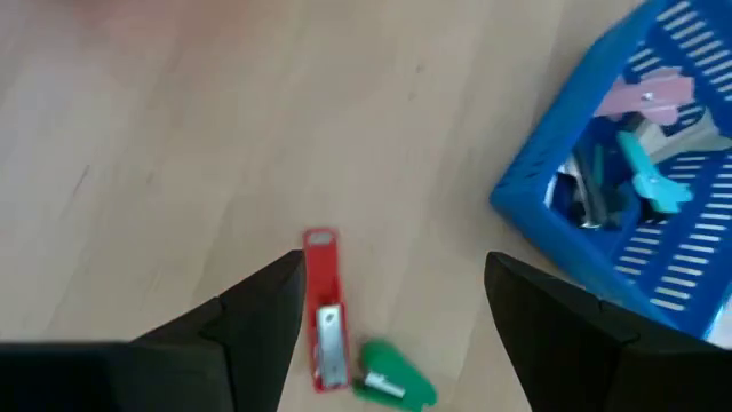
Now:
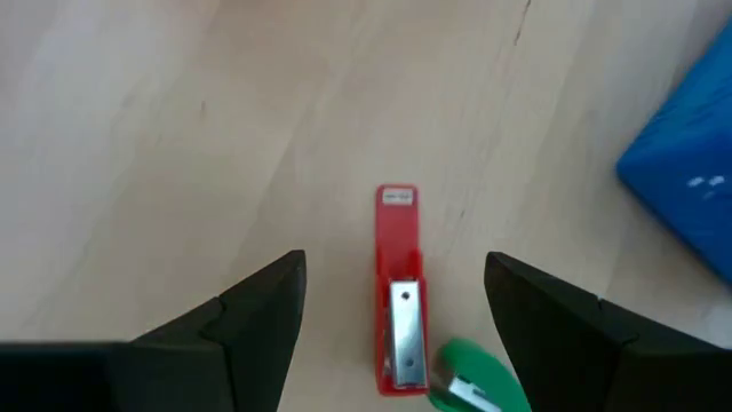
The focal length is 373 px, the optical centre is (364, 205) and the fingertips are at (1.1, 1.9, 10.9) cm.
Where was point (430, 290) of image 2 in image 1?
[349, 309]
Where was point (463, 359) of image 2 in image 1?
[376, 358]
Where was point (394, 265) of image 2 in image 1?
[319, 294]
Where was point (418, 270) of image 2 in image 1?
[338, 297]
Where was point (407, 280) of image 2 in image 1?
[330, 305]
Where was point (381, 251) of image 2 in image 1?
[309, 284]
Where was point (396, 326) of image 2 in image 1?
[323, 342]
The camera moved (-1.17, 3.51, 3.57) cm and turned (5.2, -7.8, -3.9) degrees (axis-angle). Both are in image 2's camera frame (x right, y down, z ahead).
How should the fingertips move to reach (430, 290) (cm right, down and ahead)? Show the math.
Match in image 1: (349, 309)
Lens distortion: small
Without the rotation = (349, 309) rotated by (-5.2, 7.8, 3.9) degrees = (392, 347)
Shift in y = 347 - 290 = 57 px
Pixels from centre = 347 - 205 = 142 px
Depth = (focal length × move down - pixels from centre × move ahead) / shift = (373 × 3.51 - 142 × 3.57) / 57 = (1309.23 - 506.94) / 57 = 802.29 / 57 = 14.1 cm
Right of the camera = (x - centre x) × depth / focal length = (430 - 364) × 14.1 / 373 = 2.5 cm
Down from the camera = (y - centre y) × depth / focal length = (290 - 205) × 14.1 / 373 = 3.2 cm
Offset = (right, down, depth) - fingertips = (2.5, 3.2, 14.1) - (1.1, 1.9, 10.9) = (1.4, 1.3, 3.2) cm
Between the fingers? no
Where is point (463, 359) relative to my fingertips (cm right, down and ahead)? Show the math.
Match in image 1: (376, 358)
Lens distortion: small
Without the rotation = (376, 358) rotated by (-5.2, 7.8, 3.9) degrees = (417, 404)
Shift in x = 417 - 463 = -46 px
Pixels from centre = 417 - 364 = 53 px
Depth = (focal length × move right - pixels from centre × move ahead) / shift = (373 × (-1.17) - 53 × 3.57) / (-46) = (-436.41 - 189.21) / (-46) = -625.62 / (-46) = 13.6 cm
Right of the camera = (x - centre x) × depth / focal length = (463 - 364) × 13.6 / 373 = 3.6 cm
Down from the camera = (y - centre y) × depth / focal length = (359 - 205) × 13.6 / 373 = 5.6 cm
Offset = (right, down, depth) - fingertips = (3.6, 5.6, 13.6) - (1.1, 1.9, 10.9) = (2.5, 3.7, 2.7) cm
Between the fingers? no
